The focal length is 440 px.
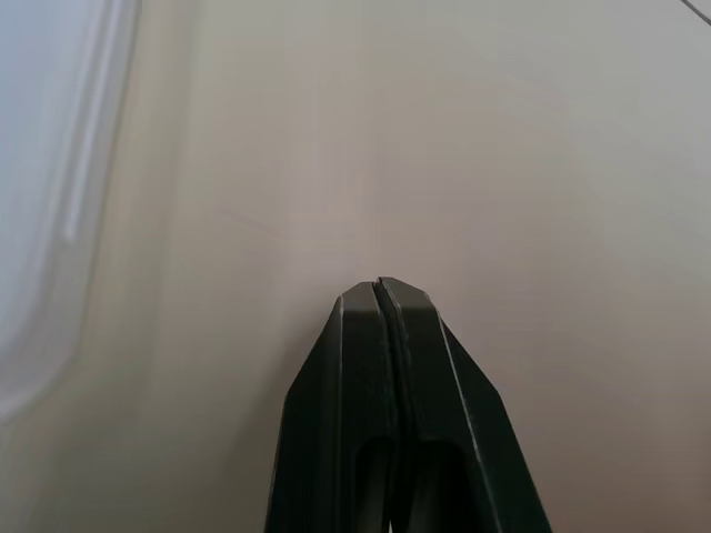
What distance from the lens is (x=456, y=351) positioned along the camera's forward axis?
0.223 ft

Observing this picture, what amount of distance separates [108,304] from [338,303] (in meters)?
0.053

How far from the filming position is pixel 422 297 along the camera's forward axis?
0.262 feet

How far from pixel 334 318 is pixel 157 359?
0.144ft

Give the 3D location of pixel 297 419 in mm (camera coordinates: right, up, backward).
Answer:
(-7, -21, -60)

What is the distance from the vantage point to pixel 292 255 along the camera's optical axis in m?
0.109

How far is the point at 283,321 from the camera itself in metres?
0.102

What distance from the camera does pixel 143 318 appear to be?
9.6cm

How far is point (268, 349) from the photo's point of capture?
0.099 metres

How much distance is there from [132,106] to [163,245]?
0.039 metres

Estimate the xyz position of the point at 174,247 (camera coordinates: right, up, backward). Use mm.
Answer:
(-41, 5, -104)

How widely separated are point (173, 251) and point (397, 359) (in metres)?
0.064

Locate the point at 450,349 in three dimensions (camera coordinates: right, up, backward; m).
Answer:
(0.016, -0.013, -0.068)

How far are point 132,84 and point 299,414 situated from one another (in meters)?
0.099

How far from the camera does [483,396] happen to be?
0.063m

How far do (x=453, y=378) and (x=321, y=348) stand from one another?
0.070ft

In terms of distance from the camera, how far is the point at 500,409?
0.202 feet

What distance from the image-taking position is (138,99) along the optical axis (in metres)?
0.113
